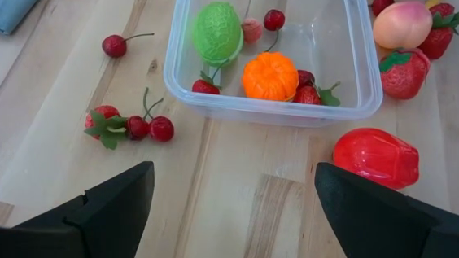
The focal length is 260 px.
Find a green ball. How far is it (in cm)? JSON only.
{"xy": [217, 30], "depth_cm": 24.0}
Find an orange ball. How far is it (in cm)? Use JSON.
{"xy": [268, 76], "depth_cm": 23.5}
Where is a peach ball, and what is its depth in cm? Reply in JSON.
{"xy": [403, 24], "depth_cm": 26.9}
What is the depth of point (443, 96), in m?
0.282
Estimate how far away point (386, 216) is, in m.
0.070
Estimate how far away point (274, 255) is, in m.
0.216
